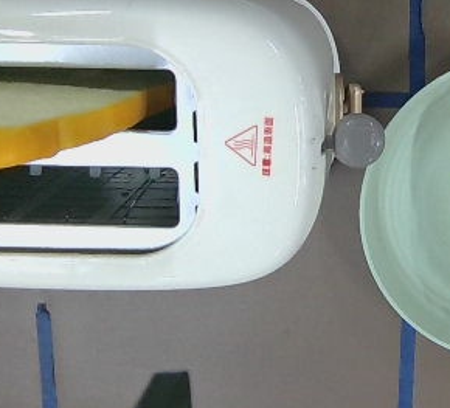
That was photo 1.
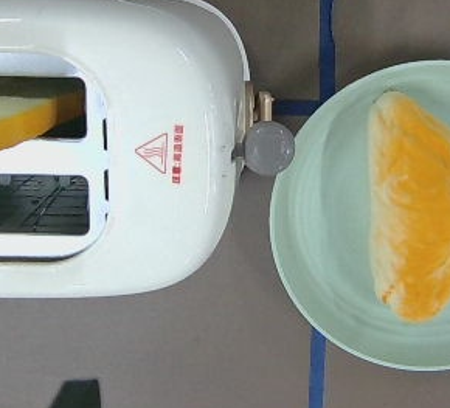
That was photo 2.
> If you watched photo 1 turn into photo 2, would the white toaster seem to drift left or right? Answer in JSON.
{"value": "left"}
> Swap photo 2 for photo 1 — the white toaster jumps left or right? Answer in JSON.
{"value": "right"}
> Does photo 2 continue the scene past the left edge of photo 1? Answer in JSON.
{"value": "no"}
